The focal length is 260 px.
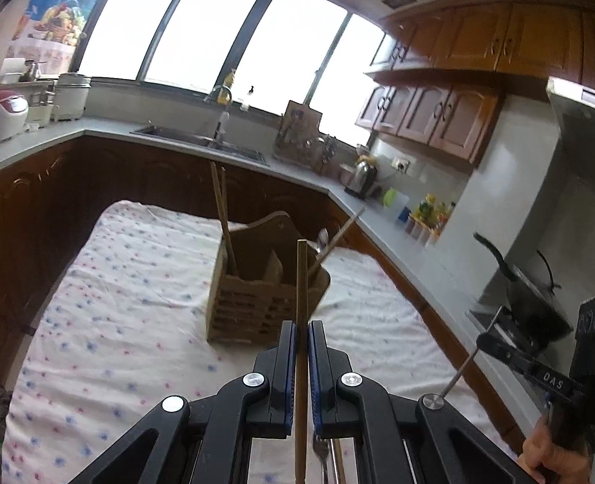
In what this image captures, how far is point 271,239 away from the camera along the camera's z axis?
0.363m

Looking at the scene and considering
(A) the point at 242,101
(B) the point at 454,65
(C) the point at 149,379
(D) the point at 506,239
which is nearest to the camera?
(C) the point at 149,379

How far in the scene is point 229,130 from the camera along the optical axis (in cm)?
170.5

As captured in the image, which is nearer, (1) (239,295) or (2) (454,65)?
(1) (239,295)

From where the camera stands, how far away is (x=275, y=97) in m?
1.804

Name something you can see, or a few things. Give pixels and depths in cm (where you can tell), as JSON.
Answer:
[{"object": "wooden utensil caddy", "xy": [264, 298], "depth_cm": 33.0}, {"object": "wooden chopstick", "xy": [301, 294]}, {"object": "wok", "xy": [524, 298], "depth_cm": 55.7}, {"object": "fork", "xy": [322, 454], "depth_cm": 23.9}]

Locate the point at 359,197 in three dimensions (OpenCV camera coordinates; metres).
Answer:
(0.379, -0.274, 1.569)

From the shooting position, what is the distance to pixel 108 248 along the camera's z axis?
40.8 centimetres

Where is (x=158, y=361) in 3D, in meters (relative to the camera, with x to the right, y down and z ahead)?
(-0.178, 0.147, 0.273)

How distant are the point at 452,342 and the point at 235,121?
1799 millimetres

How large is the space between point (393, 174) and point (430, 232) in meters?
0.802

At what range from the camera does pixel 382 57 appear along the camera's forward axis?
4.858 ft

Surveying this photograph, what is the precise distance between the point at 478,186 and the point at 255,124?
1.478 metres

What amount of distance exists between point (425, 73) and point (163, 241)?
1.522 meters

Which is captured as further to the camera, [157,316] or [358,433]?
[157,316]

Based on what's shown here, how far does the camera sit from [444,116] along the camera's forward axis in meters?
1.070

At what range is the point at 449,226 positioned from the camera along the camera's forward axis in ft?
3.376

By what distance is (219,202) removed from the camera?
0.993 ft
